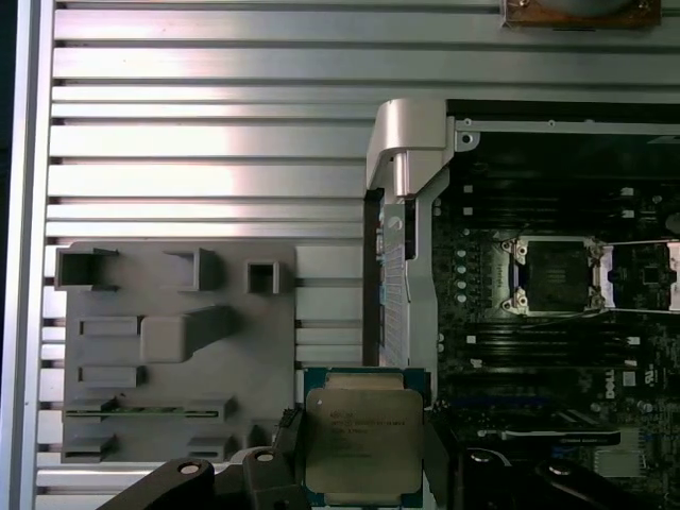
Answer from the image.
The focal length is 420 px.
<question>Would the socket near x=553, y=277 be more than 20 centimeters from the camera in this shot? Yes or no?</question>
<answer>Yes</answer>
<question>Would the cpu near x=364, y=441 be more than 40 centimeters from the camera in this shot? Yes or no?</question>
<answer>No</answer>
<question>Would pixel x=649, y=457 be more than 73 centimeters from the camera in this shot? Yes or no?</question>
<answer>No</answer>
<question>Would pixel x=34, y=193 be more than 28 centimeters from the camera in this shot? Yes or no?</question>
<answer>Yes</answer>
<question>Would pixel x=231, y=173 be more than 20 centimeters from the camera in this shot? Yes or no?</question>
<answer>Yes</answer>
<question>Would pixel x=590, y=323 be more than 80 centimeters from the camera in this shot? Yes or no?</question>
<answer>No</answer>
